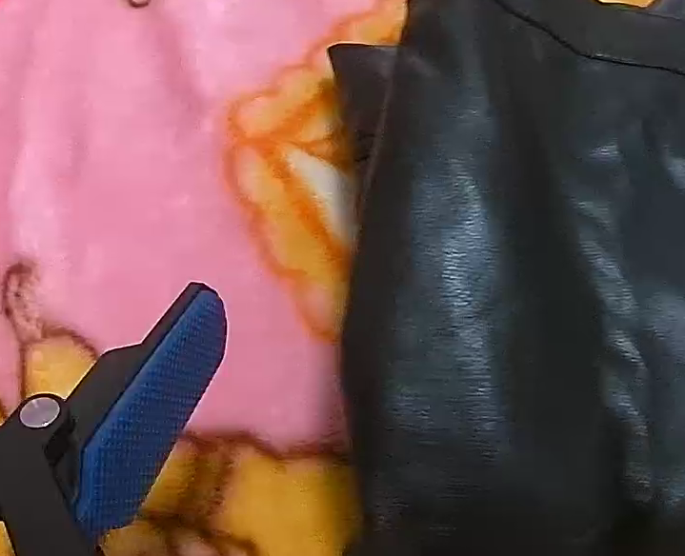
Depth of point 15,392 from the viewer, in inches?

About 6.8 inches

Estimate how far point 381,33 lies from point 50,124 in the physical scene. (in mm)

About 163 millimetres

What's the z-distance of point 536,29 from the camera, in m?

About 0.191 metres

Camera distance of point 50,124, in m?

About 0.227 metres

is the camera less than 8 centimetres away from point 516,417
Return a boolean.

False

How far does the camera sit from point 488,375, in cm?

About 13.6 centimetres

